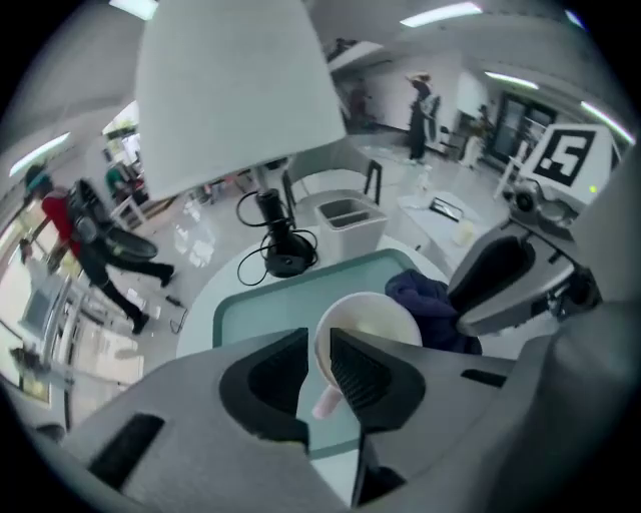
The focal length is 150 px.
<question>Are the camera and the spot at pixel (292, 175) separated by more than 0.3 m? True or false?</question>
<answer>true</answer>
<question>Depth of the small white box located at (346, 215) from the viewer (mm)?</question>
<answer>255 mm</answer>
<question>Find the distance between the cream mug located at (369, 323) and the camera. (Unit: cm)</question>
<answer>12.4 cm</answer>
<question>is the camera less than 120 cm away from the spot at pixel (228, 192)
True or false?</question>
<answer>false</answer>
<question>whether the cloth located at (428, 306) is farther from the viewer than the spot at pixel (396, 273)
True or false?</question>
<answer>false</answer>
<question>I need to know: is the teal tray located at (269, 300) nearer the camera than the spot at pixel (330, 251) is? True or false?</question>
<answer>true</answer>
